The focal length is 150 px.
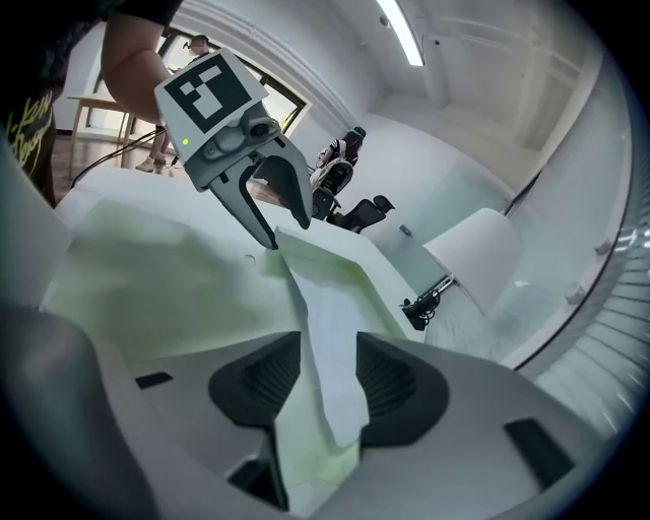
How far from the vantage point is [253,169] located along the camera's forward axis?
141 mm

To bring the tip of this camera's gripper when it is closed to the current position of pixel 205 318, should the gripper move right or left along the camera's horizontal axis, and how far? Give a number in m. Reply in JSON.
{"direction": "left", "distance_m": 0.131}

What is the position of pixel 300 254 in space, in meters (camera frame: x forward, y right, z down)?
(0.311, -0.052, -0.004)

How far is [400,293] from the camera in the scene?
640 mm

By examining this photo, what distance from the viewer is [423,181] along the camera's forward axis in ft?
6.359

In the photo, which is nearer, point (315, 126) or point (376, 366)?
point (376, 366)

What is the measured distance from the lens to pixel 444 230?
1.765 m

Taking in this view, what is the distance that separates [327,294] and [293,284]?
2.85 inches

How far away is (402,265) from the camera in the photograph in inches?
81.85

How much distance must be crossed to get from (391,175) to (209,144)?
272.6cm

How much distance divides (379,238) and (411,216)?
58.5cm

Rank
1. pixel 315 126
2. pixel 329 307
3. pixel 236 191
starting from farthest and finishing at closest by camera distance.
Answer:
pixel 315 126 → pixel 329 307 → pixel 236 191

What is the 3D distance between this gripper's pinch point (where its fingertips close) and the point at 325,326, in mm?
144

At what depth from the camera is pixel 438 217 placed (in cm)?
181.3

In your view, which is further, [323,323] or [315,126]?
[315,126]

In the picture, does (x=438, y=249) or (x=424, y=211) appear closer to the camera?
(x=438, y=249)

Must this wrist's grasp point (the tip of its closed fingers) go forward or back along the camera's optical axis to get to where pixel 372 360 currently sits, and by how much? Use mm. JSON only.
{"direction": "back", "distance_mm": 22}

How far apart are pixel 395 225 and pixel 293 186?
7.587 ft

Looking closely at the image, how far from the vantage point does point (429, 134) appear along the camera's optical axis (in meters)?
1.843

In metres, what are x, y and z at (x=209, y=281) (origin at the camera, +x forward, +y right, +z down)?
(0.177, -0.157, 0.035)

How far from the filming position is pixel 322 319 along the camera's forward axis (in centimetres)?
24.4

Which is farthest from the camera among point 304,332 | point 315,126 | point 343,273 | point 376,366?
point 315,126

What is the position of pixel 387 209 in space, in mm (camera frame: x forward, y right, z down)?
(1882, 818, -613)

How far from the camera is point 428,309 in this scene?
335 millimetres

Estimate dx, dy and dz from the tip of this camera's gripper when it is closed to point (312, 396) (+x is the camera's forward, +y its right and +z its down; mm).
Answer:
(33, -8, 109)

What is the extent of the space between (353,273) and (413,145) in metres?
2.866

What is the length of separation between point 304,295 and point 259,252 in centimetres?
11.8
